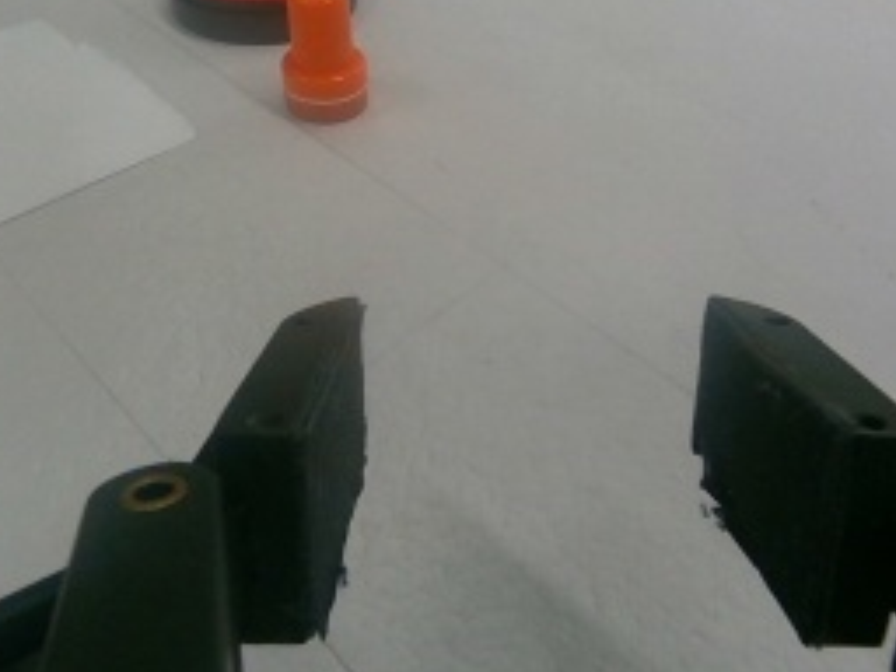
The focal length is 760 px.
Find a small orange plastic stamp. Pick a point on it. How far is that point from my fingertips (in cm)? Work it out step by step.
Where the fingertips would meet: pixel (523, 372), depth ≈ 11.2 cm
Small orange plastic stamp: pixel (323, 68), depth ≈ 22.4 cm
Forward = object depth - fingertip depth = 22.4 - 11.2 = 11.2 cm
Right of the fingertips ≈ -5.0 cm
Down from the fingertips ≈ -8.2 cm
Total distance = sqrt(forward^2 + right^2 + down^2) = sqrt(11.2^2 + (-5.0)^2 + (-8.2)^2) = 14.8 cm
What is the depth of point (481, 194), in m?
0.214
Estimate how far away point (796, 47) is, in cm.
28.2
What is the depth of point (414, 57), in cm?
26.4
